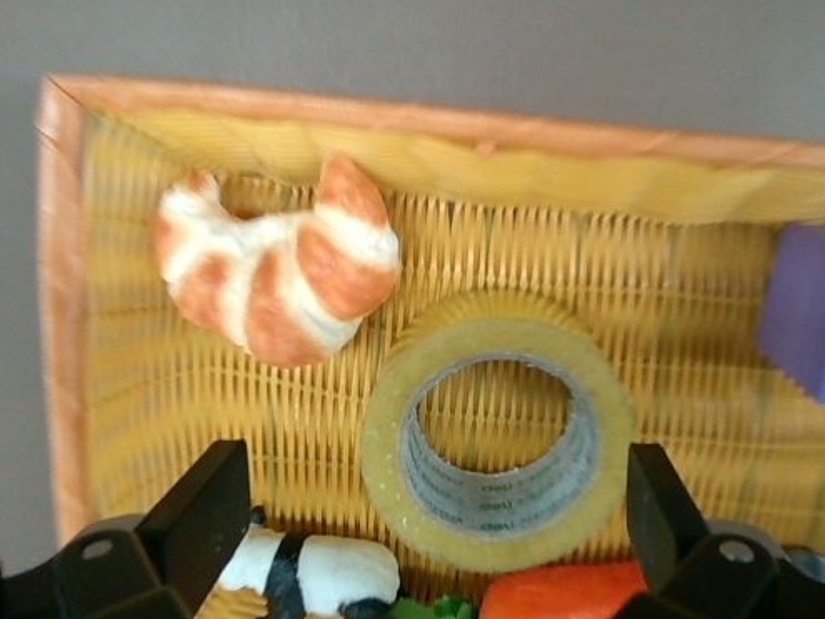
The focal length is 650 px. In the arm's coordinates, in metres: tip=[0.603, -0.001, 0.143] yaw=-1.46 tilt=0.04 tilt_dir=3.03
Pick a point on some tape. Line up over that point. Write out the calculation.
Tape: at (499, 432)
Spot straight below the gripper: (454, 365)
Error right in the image ≈ 0.017 m
Error up in the image ≈ -0.052 m
Image right, in the arm's axes = (cos(yaw), sin(yaw)) = (cos(-1.46), sin(-1.46)) = (0.111, -0.994)
Image up, in the arm's axes = (-sin(yaw), cos(yaw)) = (0.994, 0.111)
Move = error right × image right + error up × image up = 0.017 × (0.111, -0.994) + (-0.052) × (0.994, 0.111) = (-0.050, -0.023) m
New position = tip + move = (0.603, -0.001) + (-0.050, -0.023) = (0.553, -0.024) m
Distance to move = √((-0.050)² + (-0.023)²) = 0.055 m
Already lined up (within 0.02 m)? 0.055 ≥ 0.02, so no
